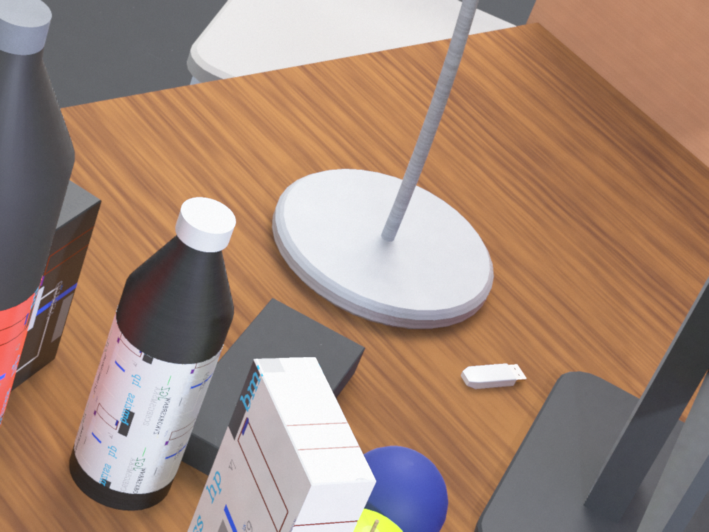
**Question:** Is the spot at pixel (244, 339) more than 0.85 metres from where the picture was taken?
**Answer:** Yes

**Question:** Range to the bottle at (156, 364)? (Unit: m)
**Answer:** 1.01

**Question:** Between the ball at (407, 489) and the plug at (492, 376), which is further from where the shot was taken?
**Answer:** plug

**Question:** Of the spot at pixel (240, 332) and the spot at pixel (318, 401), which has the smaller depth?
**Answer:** spot at pixel (318, 401)

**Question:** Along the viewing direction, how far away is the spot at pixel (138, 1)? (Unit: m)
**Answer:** 3.12

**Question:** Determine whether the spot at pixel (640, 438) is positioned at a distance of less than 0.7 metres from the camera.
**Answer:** No

